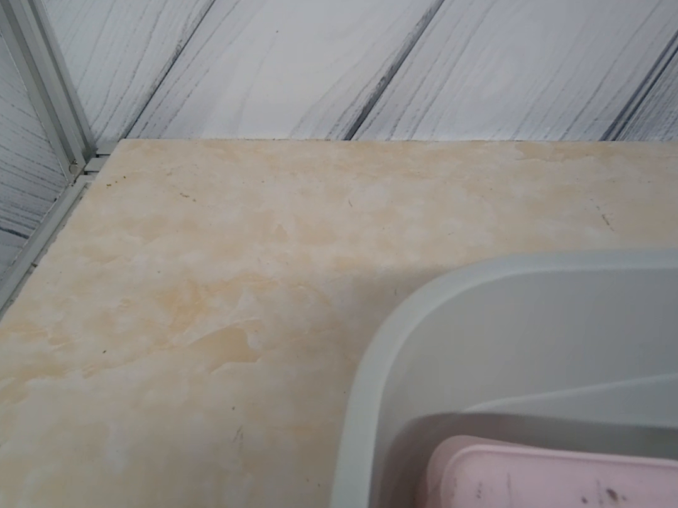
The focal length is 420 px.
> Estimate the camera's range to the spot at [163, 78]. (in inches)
About 14.0 inches.
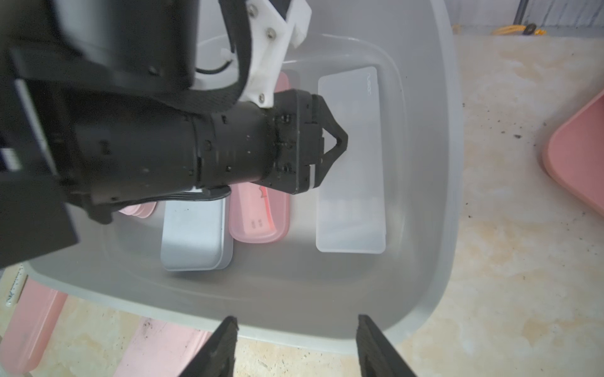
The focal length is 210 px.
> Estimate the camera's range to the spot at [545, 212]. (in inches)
About 7.7 inches.
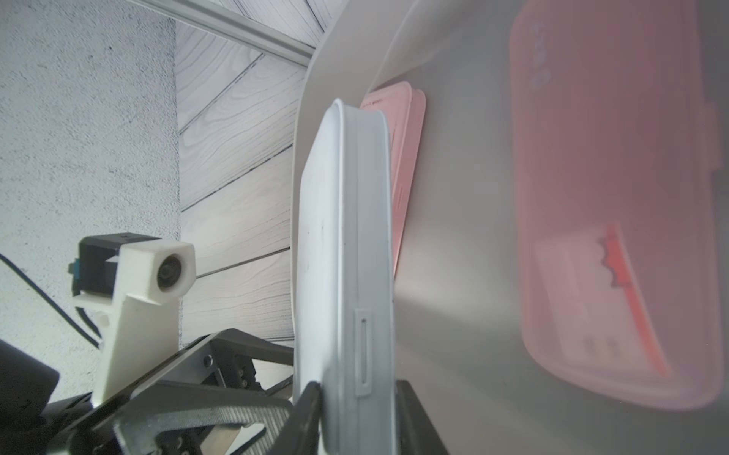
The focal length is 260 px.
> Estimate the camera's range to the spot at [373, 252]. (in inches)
About 3.4 inches.
